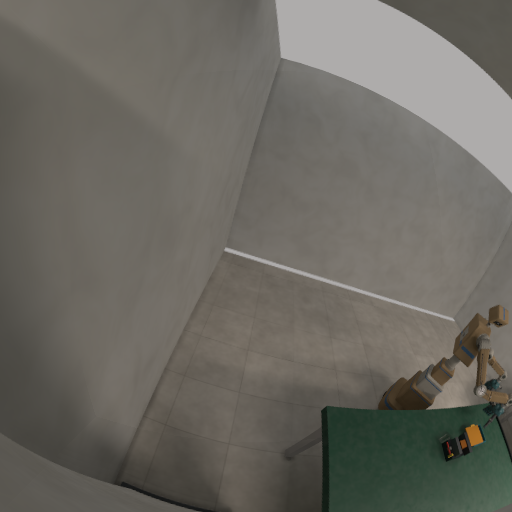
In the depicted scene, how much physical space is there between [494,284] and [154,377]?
19.430 feet

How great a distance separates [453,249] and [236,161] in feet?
13.565

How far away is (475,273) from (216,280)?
520.0cm

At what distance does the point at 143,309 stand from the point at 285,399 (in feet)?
5.089

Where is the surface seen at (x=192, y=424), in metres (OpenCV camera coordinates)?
(-0.487, 1.292, 1.452)

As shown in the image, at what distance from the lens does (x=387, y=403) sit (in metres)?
1.808

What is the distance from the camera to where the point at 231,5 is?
62.7cm

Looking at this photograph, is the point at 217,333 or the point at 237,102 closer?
the point at 237,102

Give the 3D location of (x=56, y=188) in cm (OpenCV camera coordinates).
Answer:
(-41.0, -13.9, 35.1)

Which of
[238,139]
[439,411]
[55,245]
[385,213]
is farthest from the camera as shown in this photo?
[385,213]

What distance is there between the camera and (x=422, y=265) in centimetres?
360.8

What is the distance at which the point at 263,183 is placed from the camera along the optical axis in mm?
3362

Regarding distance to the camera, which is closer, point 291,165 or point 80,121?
point 80,121

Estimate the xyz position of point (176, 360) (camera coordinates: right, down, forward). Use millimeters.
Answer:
(-720, 946, 1920)

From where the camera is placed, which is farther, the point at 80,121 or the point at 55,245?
the point at 55,245

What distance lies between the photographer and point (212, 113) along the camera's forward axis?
3.608 feet

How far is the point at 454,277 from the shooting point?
3612mm

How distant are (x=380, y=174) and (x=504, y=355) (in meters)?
4.136

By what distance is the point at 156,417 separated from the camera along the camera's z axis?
140.3 cm

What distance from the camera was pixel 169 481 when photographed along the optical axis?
1.001 meters

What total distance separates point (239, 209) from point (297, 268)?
54.28 inches

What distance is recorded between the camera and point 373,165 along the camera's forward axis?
300.0 centimetres

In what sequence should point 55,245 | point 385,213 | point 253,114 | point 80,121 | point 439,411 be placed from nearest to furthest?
point 80,121
point 55,245
point 439,411
point 253,114
point 385,213
